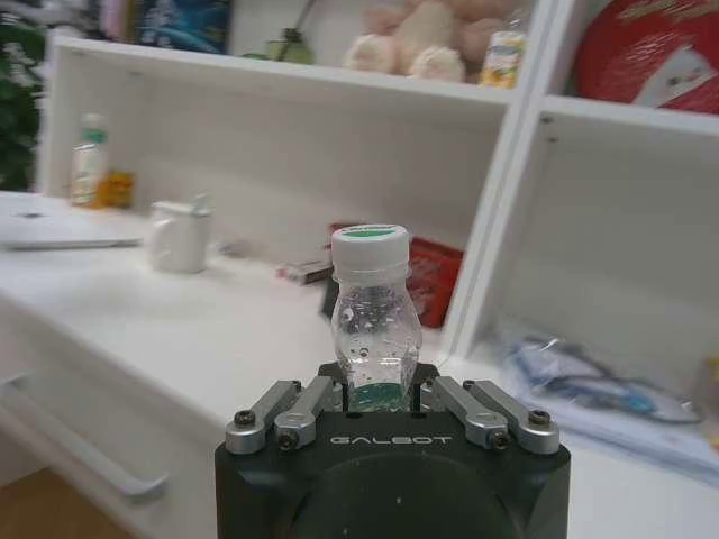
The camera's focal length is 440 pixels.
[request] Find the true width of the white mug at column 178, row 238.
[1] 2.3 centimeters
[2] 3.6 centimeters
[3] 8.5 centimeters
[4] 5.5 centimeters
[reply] [3]
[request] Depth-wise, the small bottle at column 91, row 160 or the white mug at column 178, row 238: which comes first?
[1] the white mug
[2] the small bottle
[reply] [1]
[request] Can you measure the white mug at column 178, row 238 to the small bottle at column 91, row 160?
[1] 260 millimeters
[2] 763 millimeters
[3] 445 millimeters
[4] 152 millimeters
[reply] [3]
